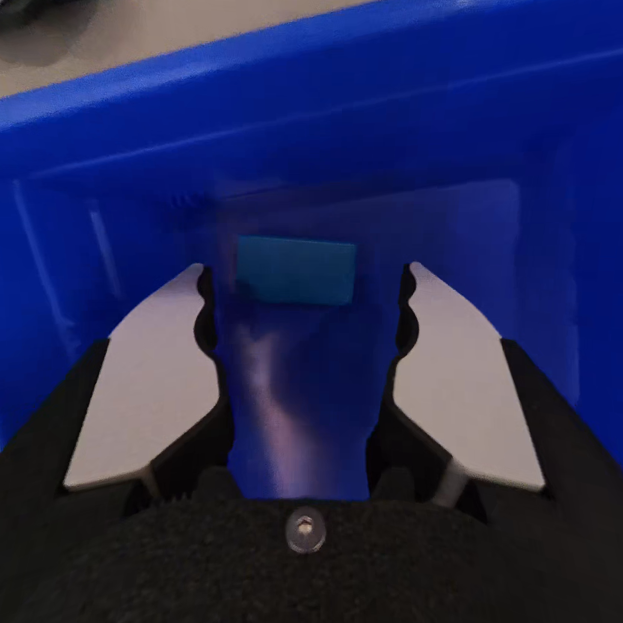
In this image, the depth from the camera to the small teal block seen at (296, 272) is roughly 149 millimetres.
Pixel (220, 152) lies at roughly 99 millimetres from the camera.
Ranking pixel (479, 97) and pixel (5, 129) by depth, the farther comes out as pixel (479, 97).
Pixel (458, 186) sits 155 millimetres from the camera.
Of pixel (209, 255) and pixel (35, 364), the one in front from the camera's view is pixel (35, 364).
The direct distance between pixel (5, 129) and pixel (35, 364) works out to 57 millimetres.
